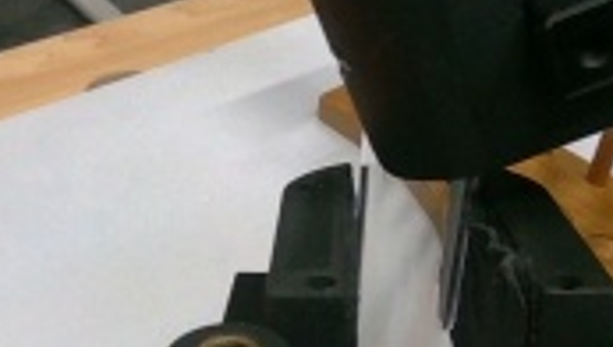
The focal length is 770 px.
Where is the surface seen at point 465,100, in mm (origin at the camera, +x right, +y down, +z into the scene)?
(15, -7, 74)

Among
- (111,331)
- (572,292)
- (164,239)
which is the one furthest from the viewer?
(164,239)

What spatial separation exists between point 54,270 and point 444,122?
272mm

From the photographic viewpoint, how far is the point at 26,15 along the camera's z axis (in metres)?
1.774

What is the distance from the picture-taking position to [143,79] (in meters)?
0.435

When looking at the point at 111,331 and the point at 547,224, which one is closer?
the point at 547,224

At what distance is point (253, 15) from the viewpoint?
545 millimetres

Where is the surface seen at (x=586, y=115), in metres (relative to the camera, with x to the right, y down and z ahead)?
(0.028, -0.006, 0.076)

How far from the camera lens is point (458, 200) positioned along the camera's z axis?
0.081 meters

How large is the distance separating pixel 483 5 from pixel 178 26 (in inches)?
18.78

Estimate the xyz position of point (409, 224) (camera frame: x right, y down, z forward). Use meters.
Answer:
(0.011, 0.005, 0.080)

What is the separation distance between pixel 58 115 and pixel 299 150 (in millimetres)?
126

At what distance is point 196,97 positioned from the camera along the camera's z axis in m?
0.423

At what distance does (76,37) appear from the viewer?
0.508 metres

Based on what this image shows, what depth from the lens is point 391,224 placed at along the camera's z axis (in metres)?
0.080

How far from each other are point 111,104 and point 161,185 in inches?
2.98

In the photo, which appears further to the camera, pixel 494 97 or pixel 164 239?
pixel 164 239

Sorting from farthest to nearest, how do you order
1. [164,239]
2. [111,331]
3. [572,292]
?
[164,239]
[111,331]
[572,292]

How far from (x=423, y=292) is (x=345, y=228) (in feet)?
0.038

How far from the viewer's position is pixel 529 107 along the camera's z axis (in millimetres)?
75

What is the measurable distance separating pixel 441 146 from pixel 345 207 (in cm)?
1.8

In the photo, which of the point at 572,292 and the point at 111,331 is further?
the point at 111,331

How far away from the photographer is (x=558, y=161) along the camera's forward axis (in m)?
0.374
